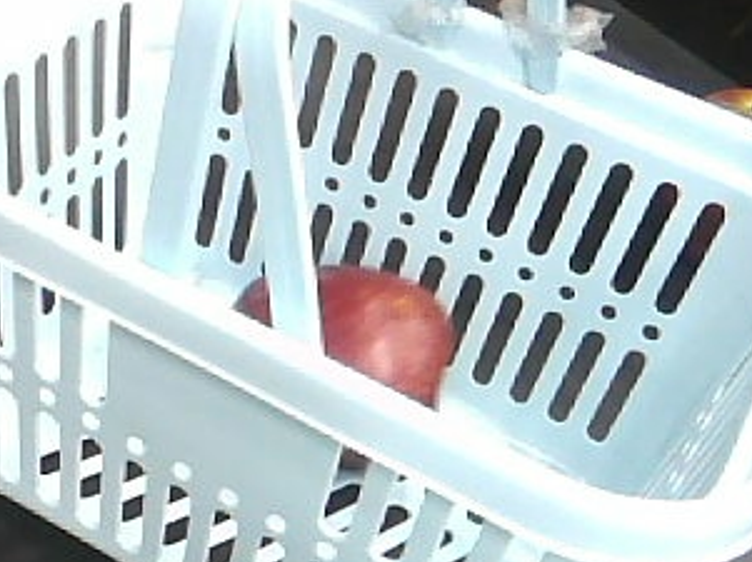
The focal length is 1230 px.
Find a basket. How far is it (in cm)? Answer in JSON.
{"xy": [196, 101], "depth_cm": 27.3}
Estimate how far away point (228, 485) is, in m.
0.349
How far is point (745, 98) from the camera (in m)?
0.574
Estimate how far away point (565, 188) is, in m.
0.477
